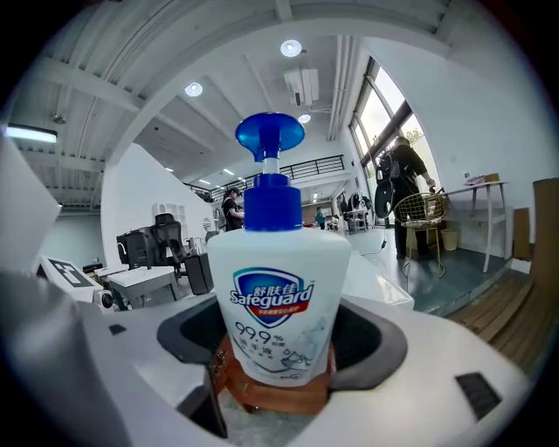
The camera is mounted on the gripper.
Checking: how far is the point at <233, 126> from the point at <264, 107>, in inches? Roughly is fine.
71 inches
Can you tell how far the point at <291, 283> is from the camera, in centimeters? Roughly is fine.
6 centimeters
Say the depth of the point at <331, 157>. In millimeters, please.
5631 millimeters
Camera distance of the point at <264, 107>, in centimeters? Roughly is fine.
456 centimeters
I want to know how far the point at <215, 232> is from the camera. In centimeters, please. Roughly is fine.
274 centimeters
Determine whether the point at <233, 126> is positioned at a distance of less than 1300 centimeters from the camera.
yes
